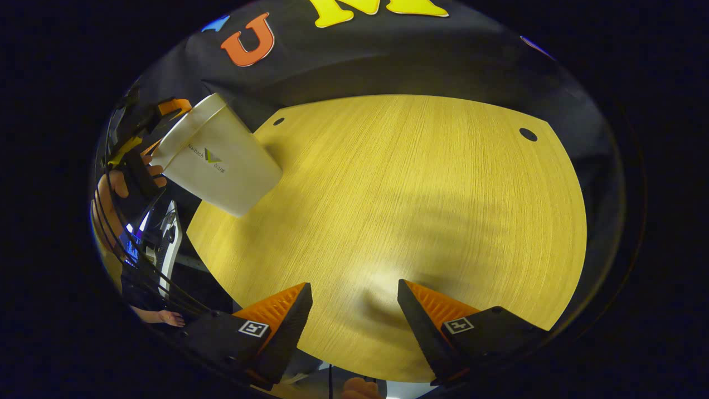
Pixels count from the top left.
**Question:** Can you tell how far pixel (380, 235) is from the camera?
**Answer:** 25.8 centimetres

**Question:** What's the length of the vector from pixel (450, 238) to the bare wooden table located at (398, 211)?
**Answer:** 9.2 centimetres

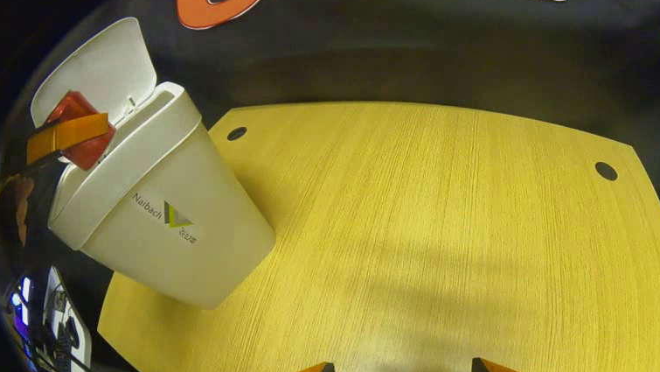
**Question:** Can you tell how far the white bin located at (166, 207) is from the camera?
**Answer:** 25.2 centimetres

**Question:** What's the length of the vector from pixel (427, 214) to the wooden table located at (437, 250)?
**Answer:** 6.8 centimetres

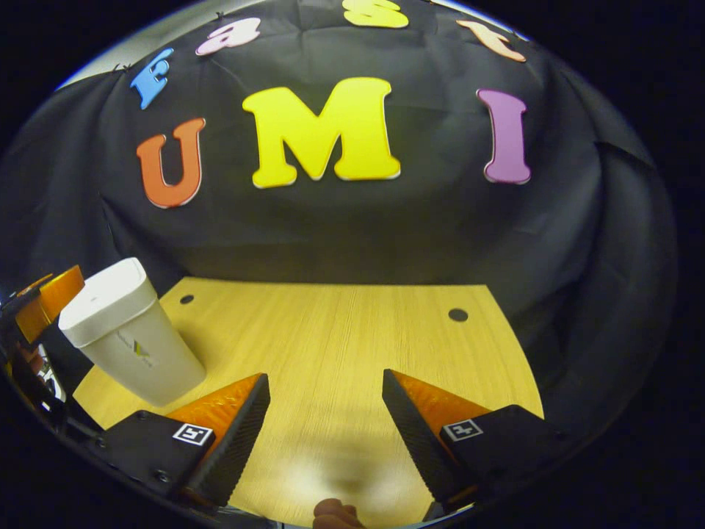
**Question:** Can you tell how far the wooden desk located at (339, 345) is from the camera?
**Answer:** 48.3 centimetres

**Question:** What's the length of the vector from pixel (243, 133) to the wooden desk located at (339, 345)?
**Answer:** 62.9 centimetres

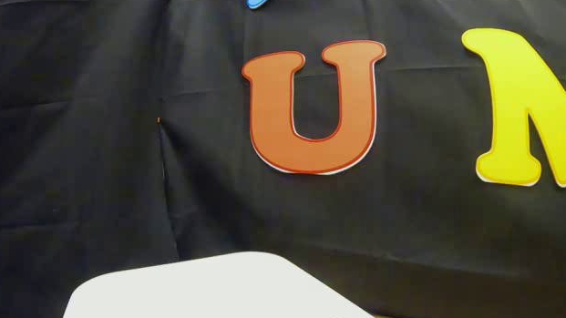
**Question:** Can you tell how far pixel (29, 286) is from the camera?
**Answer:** 47.9 centimetres

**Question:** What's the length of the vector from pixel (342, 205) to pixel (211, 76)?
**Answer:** 46.6 centimetres

